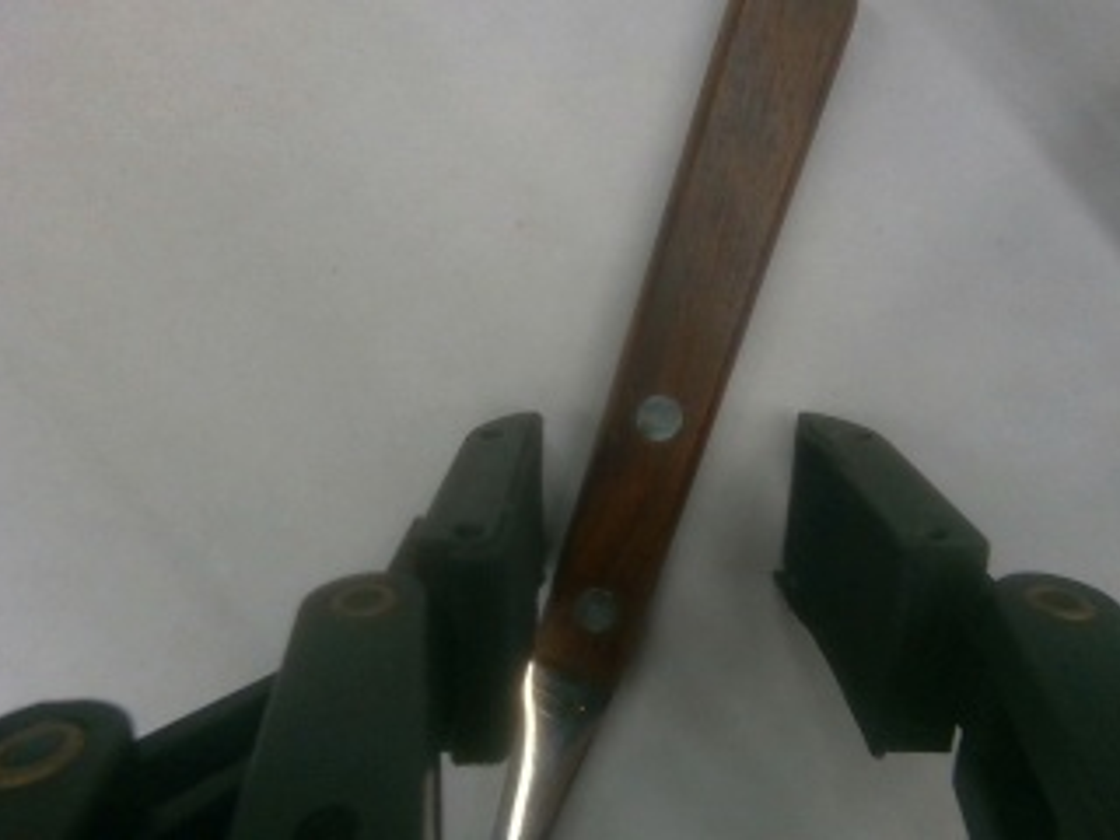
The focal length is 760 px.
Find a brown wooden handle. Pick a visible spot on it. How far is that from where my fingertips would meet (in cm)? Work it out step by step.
Where the fingertips would meet: at (661, 464), depth ≈ 11.2 cm
Brown wooden handle: at (778, 43), depth ≈ 9.7 cm
Forward = object depth − fingertip depth = 9.7 − 11.2 = -1.5 cm
Right of the fingertips ≈ 1.4 cm
Down from the fingertips ≈ -5.5 cm
Distance = √(forward² + right² + down²) = √((-1.5)² + 1.4² + (-5.5)²) = 5.9 cm
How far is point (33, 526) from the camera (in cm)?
11.5
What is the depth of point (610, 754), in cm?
11.4
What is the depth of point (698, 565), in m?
0.11
